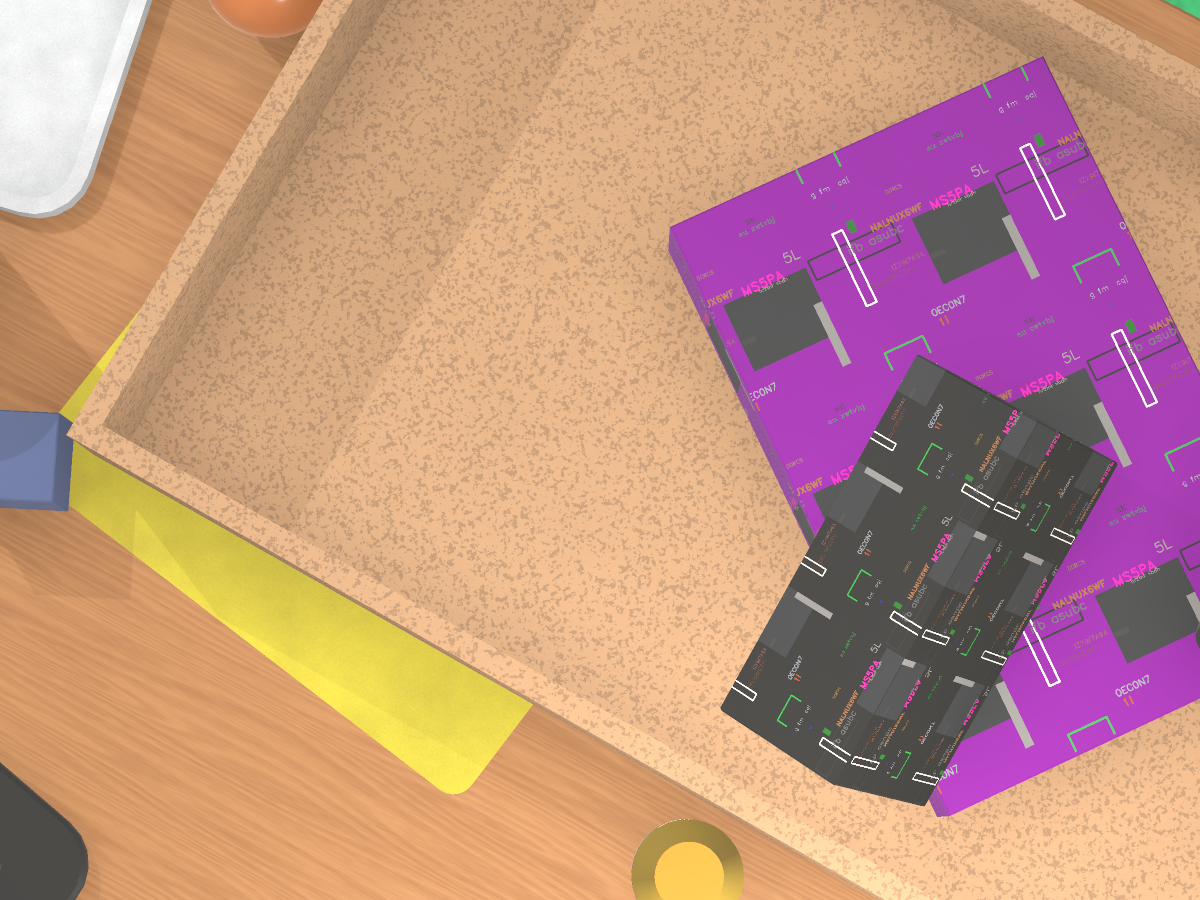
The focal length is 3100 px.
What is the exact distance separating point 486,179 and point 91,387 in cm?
21.3

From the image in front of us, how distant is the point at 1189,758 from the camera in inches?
57.09

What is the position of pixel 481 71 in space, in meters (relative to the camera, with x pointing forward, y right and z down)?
(1.494, -0.057, -0.182)

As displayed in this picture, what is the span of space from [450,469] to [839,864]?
0.266 m

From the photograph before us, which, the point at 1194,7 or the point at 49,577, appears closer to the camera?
the point at 49,577

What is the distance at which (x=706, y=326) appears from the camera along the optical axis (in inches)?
57.74

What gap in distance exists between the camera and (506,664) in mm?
1386

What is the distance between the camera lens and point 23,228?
1489 millimetres

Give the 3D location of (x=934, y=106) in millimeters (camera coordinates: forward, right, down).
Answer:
(1430, 154, -158)

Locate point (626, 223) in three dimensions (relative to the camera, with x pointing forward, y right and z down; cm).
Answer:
(148.4, 1.3, -10.8)

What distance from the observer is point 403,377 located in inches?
58.09

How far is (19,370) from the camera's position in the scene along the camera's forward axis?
148.1cm

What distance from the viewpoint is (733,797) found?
1378 mm

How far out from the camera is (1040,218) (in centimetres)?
142.3

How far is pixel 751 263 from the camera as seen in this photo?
4.664 ft

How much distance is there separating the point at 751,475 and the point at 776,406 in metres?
0.064

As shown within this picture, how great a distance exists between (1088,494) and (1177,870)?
7.81 inches

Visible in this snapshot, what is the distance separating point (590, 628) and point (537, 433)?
3.78 inches

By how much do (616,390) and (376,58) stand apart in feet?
0.652
